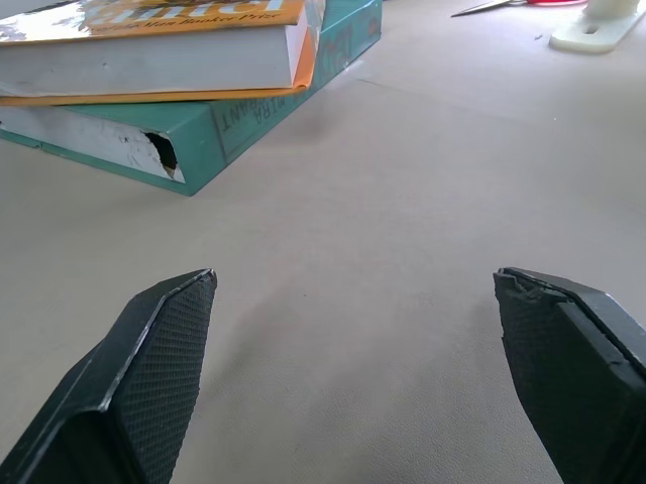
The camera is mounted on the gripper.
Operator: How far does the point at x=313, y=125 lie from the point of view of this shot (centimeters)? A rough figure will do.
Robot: 23 cm
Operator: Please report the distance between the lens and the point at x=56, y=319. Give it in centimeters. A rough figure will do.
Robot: 14 cm
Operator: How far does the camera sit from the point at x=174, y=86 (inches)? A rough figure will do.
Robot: 8 in
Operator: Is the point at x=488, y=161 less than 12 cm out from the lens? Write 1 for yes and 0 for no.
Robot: 0
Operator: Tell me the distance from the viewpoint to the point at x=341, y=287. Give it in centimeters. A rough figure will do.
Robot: 14 cm
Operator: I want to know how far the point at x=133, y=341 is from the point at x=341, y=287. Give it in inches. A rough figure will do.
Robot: 3 in
